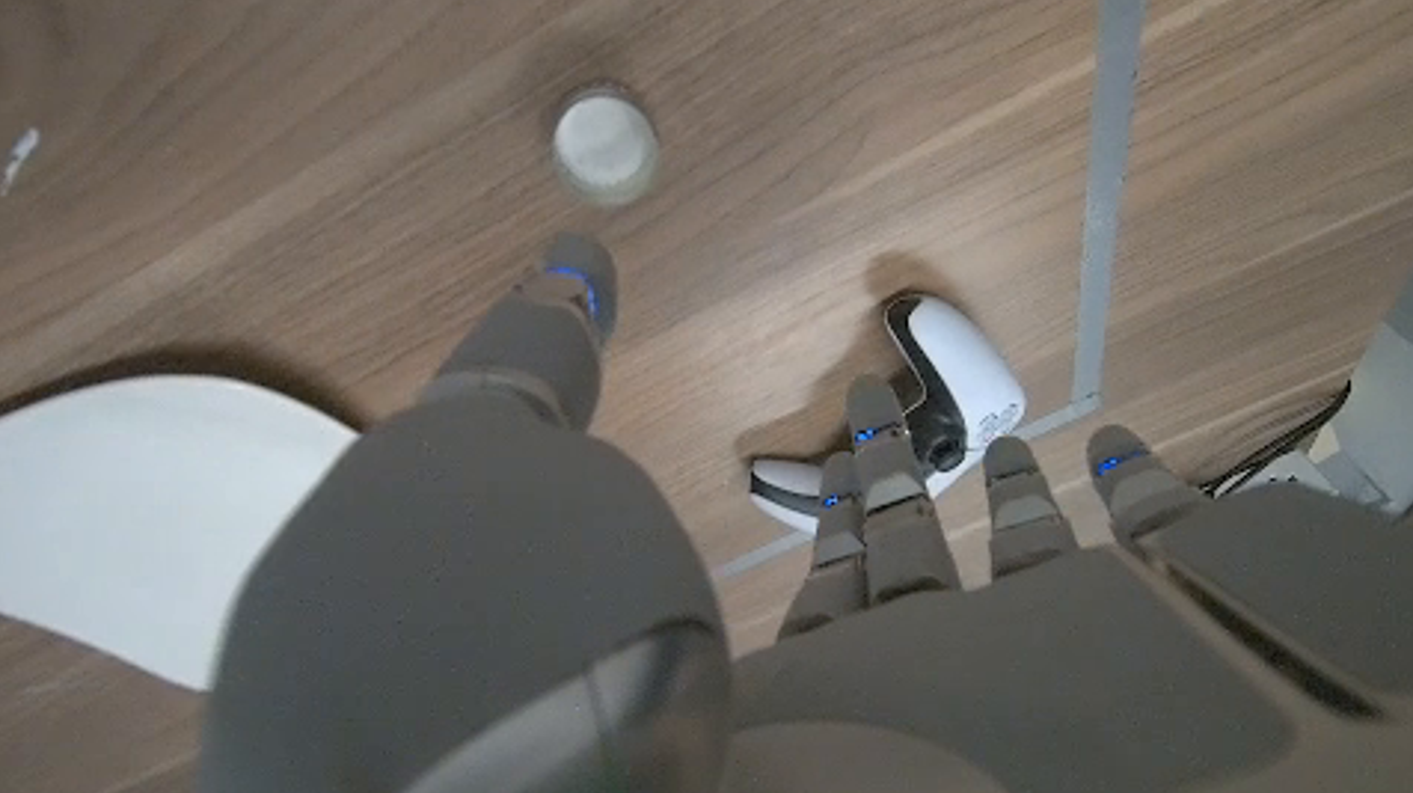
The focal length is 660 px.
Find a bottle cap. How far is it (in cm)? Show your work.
Position in the image: (601, 147)
Endpoints: (569, 184), (643, 110)
Size in pixels = sqrt((643 - 569)**2 + (184 - 110)**2) = 105 px
Real size ~ 3.8 cm
Distance = focal length * real size / size in pixels = 660 * 3.8 / 105 = 23.9 cm
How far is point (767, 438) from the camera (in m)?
0.418
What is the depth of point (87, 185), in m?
0.230
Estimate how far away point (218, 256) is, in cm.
25.8
